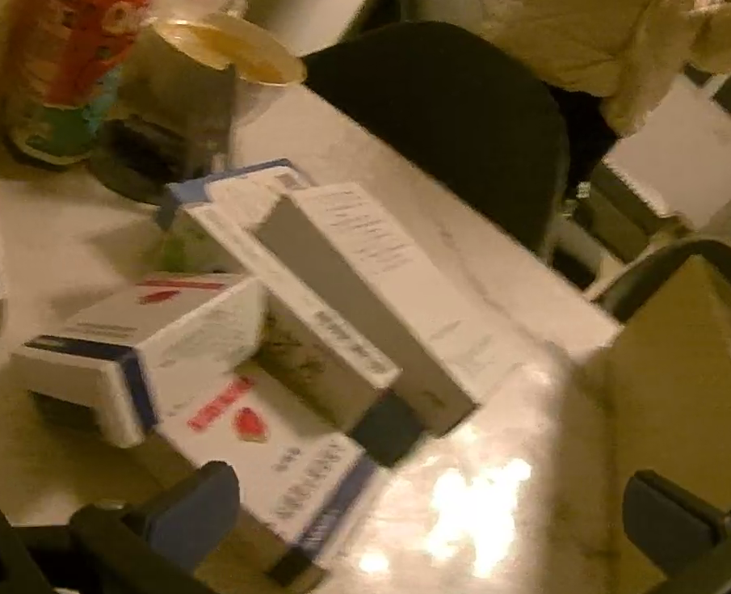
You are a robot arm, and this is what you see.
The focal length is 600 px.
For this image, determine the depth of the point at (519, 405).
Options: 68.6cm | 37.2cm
37.2cm

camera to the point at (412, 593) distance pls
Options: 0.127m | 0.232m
0.232m

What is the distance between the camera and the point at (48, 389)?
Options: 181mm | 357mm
181mm

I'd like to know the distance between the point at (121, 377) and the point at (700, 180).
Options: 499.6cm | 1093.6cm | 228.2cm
499.6cm

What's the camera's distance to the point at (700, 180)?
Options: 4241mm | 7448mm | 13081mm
4241mm

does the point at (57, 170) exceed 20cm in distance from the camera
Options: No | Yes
Yes

